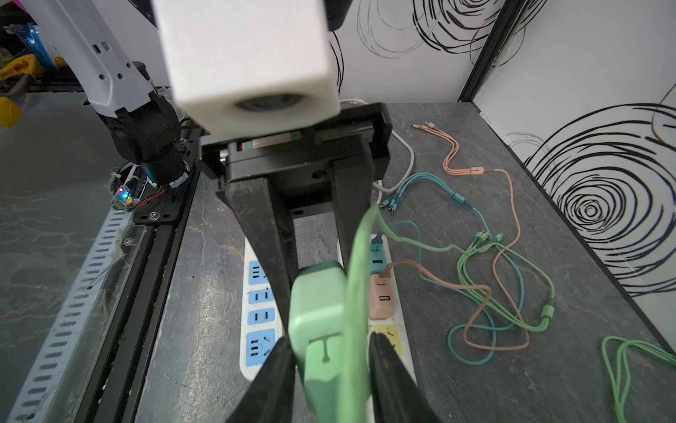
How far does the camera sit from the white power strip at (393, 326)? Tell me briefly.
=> 30.3 cm or so.
